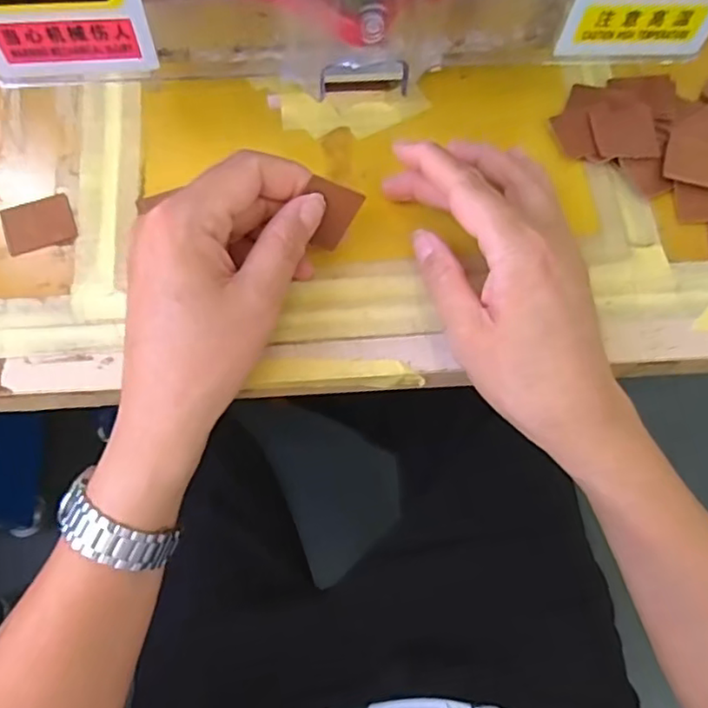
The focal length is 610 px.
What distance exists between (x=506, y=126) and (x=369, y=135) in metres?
0.086

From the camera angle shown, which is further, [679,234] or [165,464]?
[679,234]

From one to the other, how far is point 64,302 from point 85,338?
0.025 m

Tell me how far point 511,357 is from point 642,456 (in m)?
0.091

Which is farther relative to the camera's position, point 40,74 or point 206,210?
point 40,74

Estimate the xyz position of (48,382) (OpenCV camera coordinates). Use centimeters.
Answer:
(-16.7, 1.7, 33.4)

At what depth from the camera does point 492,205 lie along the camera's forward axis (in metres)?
0.303

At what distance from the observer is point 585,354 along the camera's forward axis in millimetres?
308

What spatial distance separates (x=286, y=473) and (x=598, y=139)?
561 millimetres

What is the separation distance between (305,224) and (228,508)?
0.356 meters

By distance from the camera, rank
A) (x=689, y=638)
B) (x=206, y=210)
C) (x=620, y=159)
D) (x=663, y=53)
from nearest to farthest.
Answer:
1. (x=206, y=210)
2. (x=689, y=638)
3. (x=663, y=53)
4. (x=620, y=159)

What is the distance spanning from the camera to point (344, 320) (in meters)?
0.353

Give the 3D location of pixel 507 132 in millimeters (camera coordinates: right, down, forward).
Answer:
(96, -136, 400)

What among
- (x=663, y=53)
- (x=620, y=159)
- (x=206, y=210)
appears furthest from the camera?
(x=620, y=159)

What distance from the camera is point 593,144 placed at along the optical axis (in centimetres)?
39.3

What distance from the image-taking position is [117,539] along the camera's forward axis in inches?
11.26

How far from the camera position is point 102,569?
0.286 metres

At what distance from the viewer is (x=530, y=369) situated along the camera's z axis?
29.5 cm

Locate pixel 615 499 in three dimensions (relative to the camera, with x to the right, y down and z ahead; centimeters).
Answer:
(13.3, 7.5, 30.8)

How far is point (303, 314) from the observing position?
34.9 cm

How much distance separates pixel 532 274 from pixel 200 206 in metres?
0.155

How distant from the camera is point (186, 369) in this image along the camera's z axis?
0.900 feet

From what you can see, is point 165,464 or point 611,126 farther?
point 611,126
